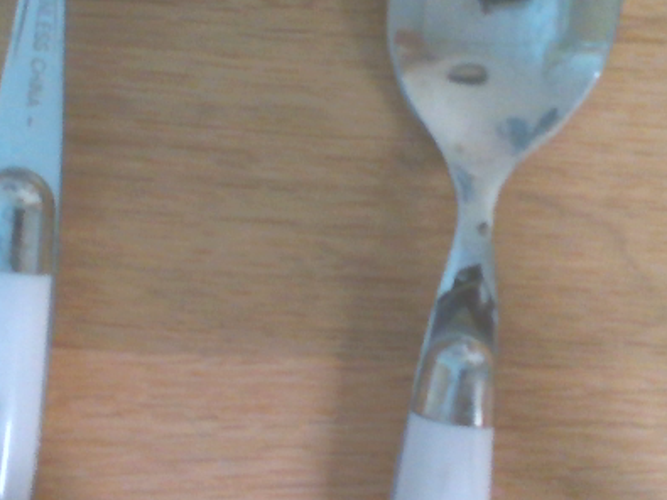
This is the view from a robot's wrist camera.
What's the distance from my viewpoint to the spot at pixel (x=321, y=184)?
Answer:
6.4 in
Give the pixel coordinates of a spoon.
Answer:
(x=482, y=159)
